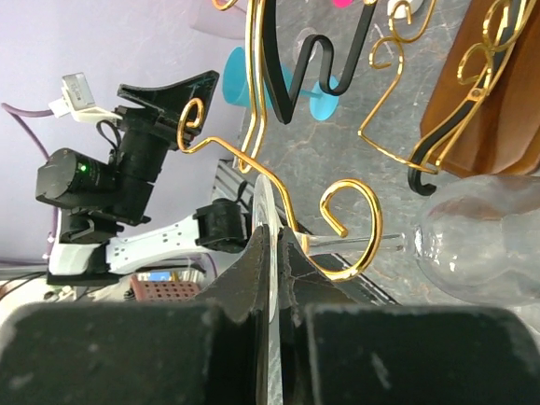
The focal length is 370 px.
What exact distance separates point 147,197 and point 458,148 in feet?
1.194

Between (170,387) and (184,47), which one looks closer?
(170,387)

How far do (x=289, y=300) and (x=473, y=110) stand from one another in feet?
1.112

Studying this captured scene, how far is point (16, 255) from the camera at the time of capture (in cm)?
80.5

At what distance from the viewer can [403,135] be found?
0.458 m

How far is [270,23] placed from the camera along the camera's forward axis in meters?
0.206

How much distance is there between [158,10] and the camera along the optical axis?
748mm

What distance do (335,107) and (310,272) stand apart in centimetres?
51.1

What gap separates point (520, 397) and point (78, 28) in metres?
0.850

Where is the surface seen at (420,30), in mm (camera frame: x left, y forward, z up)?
(-185, 437, 212)

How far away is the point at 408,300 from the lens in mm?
441

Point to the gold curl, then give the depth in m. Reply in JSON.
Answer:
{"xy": [353, 215], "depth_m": 0.528}

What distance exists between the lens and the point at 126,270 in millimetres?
663

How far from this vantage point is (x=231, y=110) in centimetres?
91.0

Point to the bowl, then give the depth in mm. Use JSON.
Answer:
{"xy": [503, 241], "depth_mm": 173}

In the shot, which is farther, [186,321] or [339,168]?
[339,168]

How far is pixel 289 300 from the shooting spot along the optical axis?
77 millimetres

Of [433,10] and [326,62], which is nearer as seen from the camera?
[326,62]

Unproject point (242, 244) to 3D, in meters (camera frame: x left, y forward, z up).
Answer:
(0.048, 0.638, -0.074)
